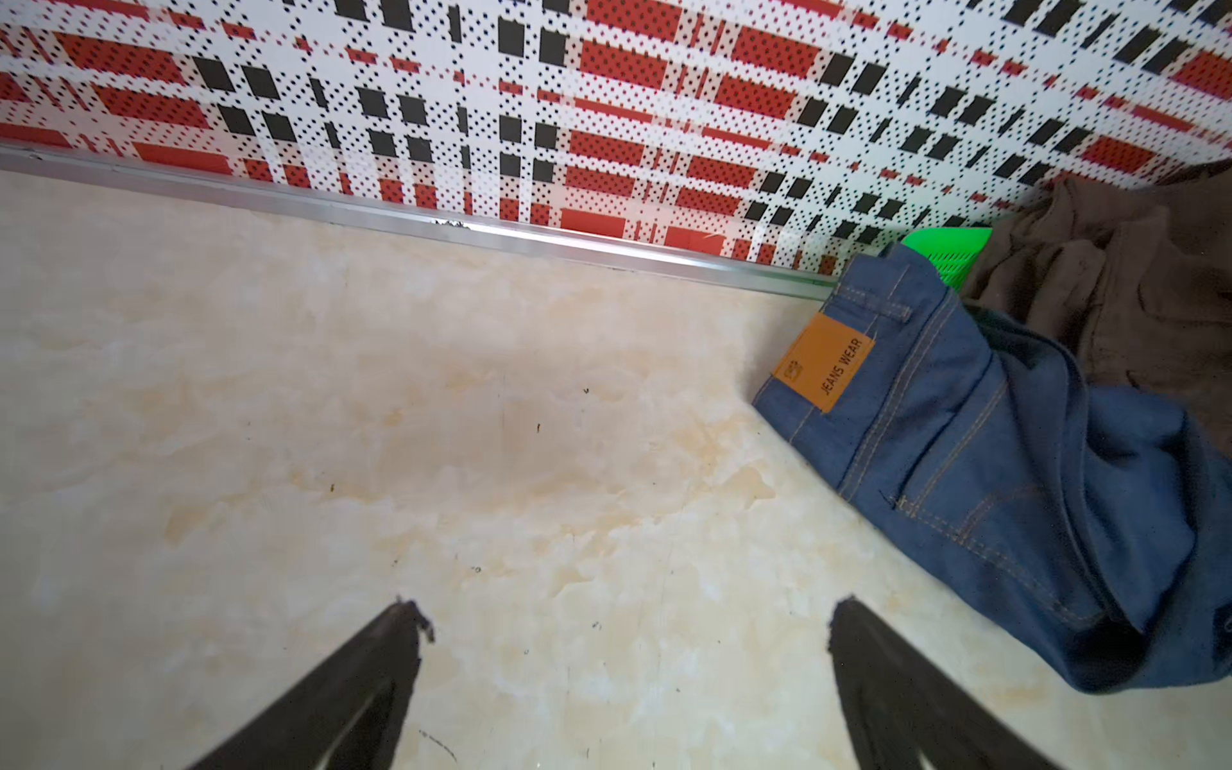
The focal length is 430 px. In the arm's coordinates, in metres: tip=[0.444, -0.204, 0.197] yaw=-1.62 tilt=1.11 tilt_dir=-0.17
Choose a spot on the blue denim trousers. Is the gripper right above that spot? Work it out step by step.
Blue denim trousers: pixel (1050, 490)
Spot straight below the gripper: (545, 677)
Offset right in the picture ≈ 0.281 m
Offset up in the picture ≈ 0.085 m
Picture right, in the arm's axes = (cos(yaw), sin(yaw)) = (cos(-1.62), sin(-1.62)) = (-0.049, -0.999)
Picture up, in the arm's axes = (-sin(yaw), cos(yaw)) = (0.999, -0.049)
Move = offset right * picture right + offset up * picture up = 0.281 * (-0.049, -0.999) + 0.085 * (0.999, -0.049) = (0.071, -0.285) m
Target = tip + move = (0.444, -0.204) + (0.071, -0.285) = (0.515, -0.489) m
Distance to move = sqrt(0.071^2 + (-0.285)^2) = 0.294 m
Lined up (within 0.02 m)? 0.294 >= 0.02, so no
